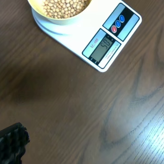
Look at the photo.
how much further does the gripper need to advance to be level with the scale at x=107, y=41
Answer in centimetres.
24.6 cm
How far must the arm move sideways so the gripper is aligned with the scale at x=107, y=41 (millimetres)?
Right 17 mm
